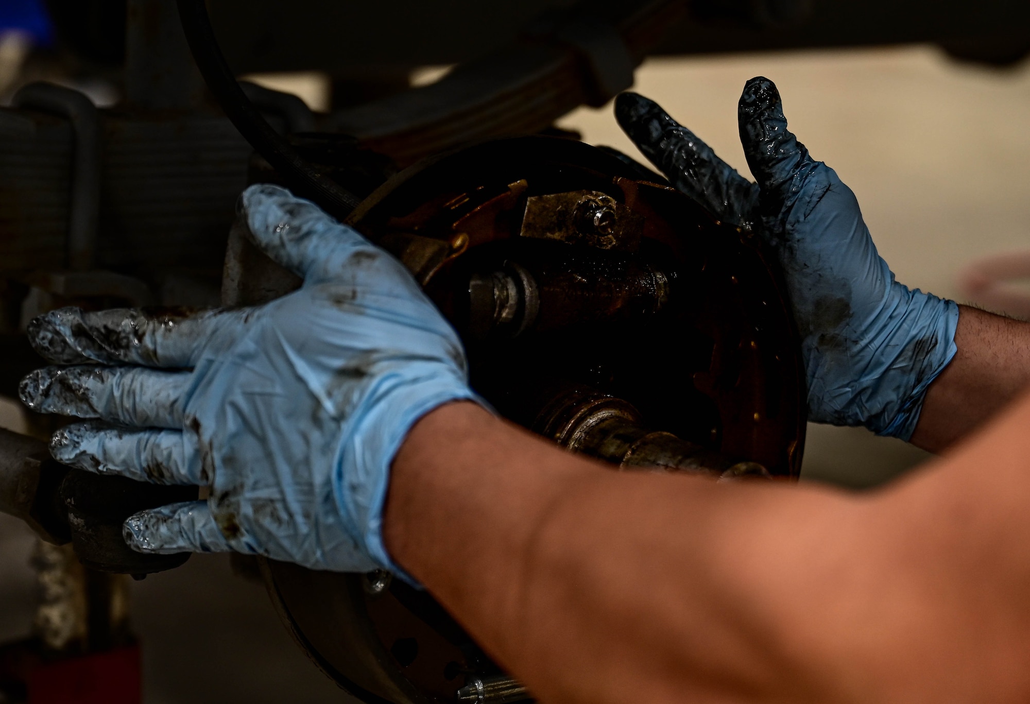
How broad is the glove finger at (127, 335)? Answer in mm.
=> 25 millimetres
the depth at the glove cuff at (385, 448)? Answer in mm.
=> 583 millimetres
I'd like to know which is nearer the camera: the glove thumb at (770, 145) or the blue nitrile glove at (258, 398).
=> the blue nitrile glove
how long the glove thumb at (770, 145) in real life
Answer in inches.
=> 3.0 inches
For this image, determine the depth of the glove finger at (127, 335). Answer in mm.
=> 659 millimetres
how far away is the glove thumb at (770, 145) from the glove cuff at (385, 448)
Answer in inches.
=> 13.7 inches
